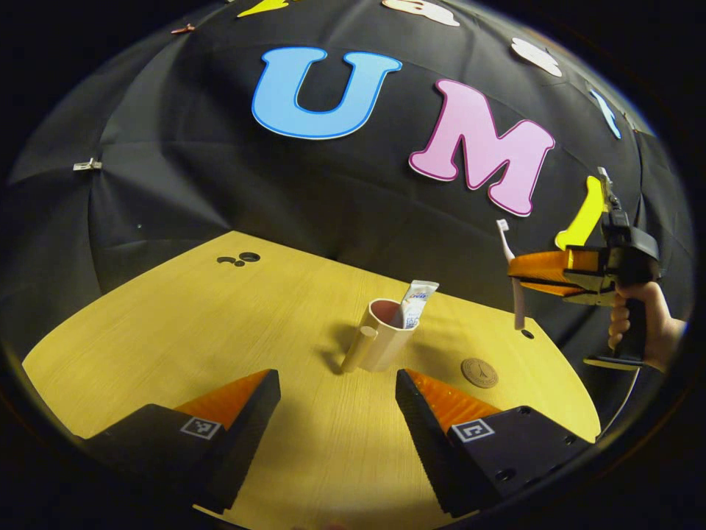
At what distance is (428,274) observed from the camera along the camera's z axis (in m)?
0.626

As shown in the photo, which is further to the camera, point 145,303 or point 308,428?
point 145,303

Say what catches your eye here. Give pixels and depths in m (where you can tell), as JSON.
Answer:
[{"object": "toothbrush", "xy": [518, 308]}, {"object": "wooden desktop", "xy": [179, 331], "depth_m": 0.249}, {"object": "white toothpaste tube", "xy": [418, 301], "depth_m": 0.287}, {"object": "beige cup", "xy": [387, 337], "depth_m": 0.280}, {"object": "round brown coaster", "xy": [479, 372], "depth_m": 0.358}]

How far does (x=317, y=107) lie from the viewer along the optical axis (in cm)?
38.9

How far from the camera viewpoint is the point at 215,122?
1.312 feet

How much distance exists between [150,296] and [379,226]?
0.512 metres

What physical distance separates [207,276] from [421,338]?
0.434 metres

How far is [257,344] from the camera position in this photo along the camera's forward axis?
29.2 centimetres

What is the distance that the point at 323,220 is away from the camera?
573 mm

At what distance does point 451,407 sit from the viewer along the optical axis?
9.0cm

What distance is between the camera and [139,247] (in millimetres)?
447

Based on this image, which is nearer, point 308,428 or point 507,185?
point 308,428

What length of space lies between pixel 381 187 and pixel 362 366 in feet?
1.349

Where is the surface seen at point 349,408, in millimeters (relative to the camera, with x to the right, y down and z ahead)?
(-2, 198, 238)

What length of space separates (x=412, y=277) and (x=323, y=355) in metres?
0.400

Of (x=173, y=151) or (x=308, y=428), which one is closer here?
(x=308, y=428)

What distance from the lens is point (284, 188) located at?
52.5 centimetres

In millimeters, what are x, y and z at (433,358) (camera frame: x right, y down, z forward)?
(146, 187, 374)
